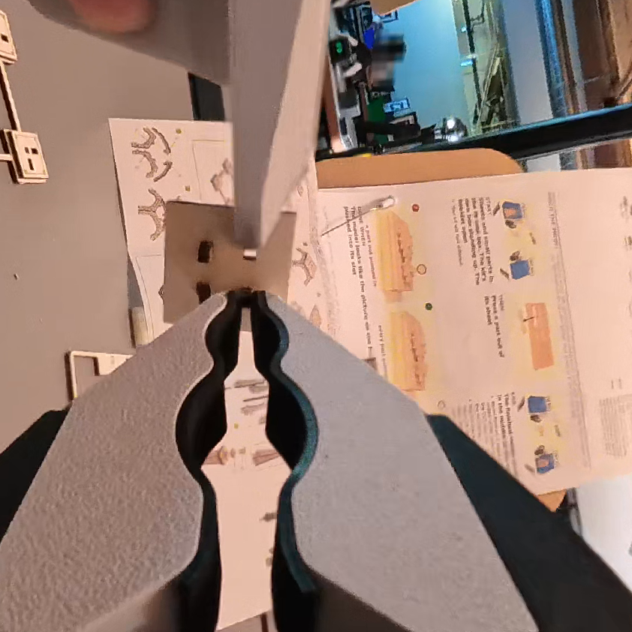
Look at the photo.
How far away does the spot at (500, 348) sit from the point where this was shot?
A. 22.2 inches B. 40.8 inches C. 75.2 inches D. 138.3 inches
A.
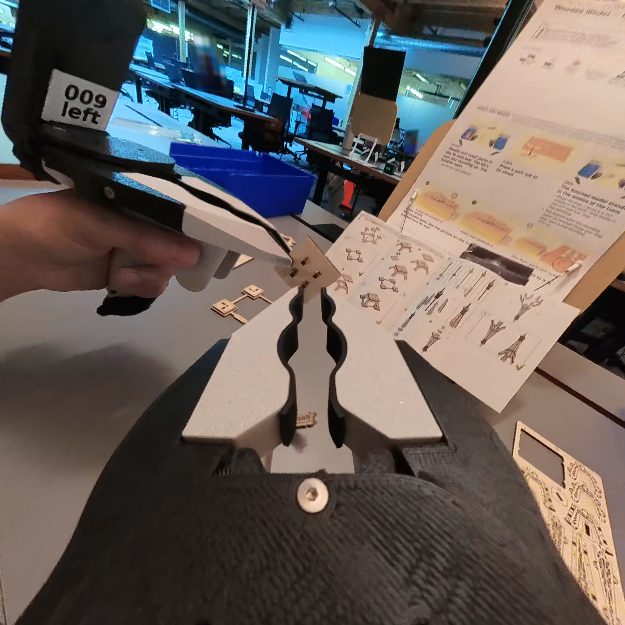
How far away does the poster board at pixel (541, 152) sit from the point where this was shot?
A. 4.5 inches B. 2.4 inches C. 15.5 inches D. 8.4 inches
C.
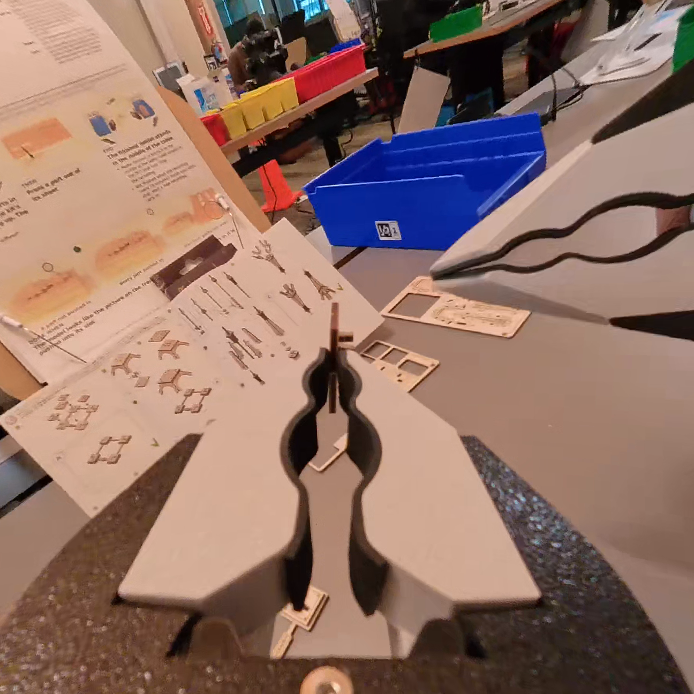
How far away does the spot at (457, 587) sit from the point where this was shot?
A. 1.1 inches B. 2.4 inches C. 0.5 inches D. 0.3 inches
B.
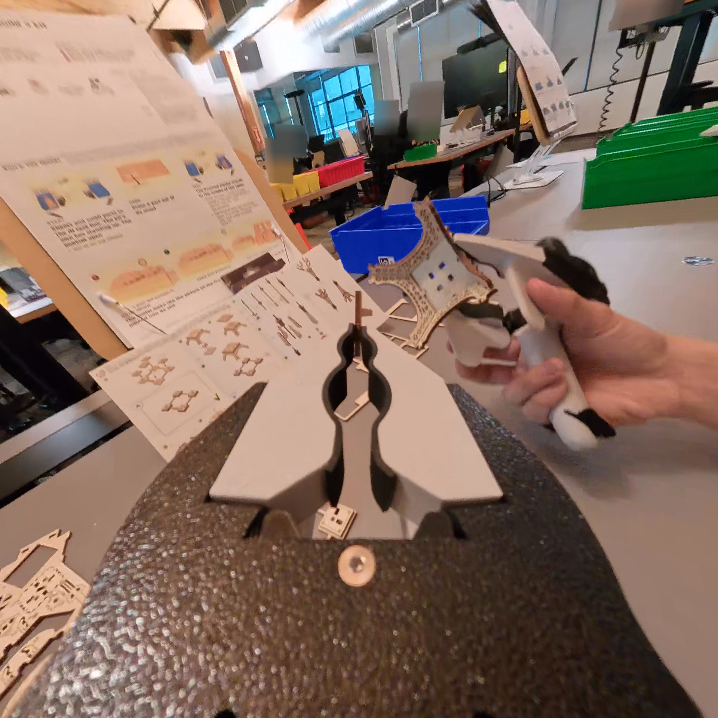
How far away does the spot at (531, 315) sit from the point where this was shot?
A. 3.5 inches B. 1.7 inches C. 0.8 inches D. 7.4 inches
D.
